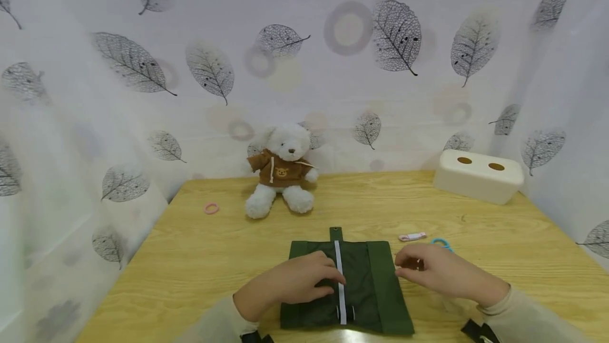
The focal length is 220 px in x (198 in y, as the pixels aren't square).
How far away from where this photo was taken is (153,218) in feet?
2.008

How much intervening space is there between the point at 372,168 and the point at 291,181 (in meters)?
0.268

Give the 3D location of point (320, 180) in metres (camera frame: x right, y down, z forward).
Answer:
(0.049, 0.033, 0.708)

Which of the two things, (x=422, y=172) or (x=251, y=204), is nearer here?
(x=251, y=204)

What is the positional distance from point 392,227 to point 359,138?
0.281 meters

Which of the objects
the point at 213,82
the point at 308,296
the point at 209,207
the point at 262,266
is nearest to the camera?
the point at 308,296

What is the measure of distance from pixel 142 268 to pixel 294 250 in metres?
0.338

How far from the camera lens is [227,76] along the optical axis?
0.538 meters

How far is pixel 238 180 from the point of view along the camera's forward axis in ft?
2.454

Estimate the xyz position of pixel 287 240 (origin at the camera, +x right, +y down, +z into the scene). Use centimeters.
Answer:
(-4.2, 18.4, 53.8)

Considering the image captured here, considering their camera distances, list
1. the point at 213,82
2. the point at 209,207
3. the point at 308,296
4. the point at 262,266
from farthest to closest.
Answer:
1. the point at 209,207
2. the point at 213,82
3. the point at 262,266
4. the point at 308,296

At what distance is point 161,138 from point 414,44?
692 millimetres

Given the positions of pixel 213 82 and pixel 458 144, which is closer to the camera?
pixel 213 82

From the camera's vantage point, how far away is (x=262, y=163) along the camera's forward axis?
0.609 metres

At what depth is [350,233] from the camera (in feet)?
1.786

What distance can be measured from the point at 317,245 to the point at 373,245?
0.417ft

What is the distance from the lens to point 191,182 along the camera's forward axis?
2.441 feet

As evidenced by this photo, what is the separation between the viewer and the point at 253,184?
2.380 feet

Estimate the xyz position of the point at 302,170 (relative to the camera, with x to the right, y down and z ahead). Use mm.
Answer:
(-8, -1, 638)

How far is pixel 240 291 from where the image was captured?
0.346m

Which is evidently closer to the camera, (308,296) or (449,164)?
(308,296)

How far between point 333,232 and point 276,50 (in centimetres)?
48.4

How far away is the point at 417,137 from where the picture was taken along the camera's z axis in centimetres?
63.4
